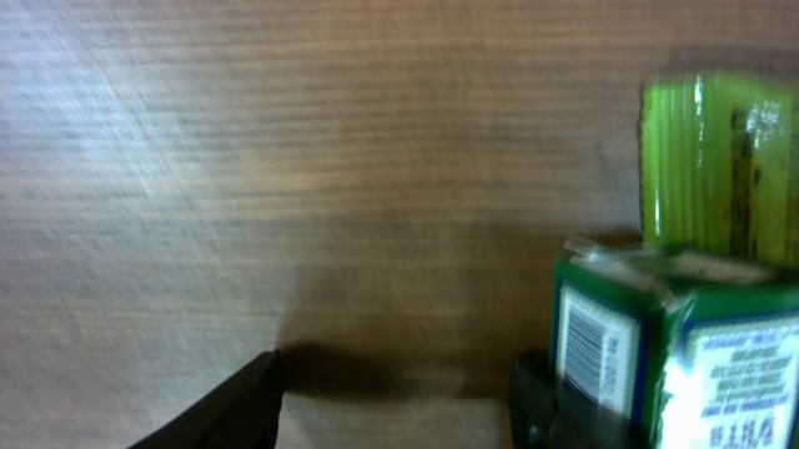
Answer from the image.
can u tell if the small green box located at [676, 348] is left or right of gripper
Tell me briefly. For the small green box located at [676, 348], it's right.
